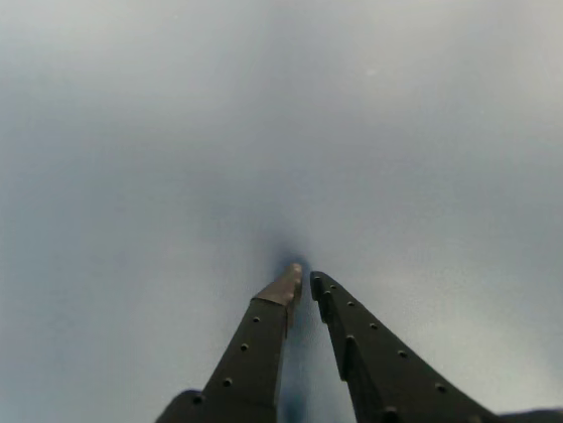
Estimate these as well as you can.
Prompt: For this image, determine the depth of point (359,43). (in inches) Tell me briefly.
Response: Roughly 4.5 in from the viewpoint.

Prompt: Please tell me the depth of point (355,132) as seen from the camera. (in inches) Tell me briefly.
Response: Around 4.7 in.

Prompt: Judge whether point (77,319) lies more than 3 in away from the camera. True or false?
Response: True

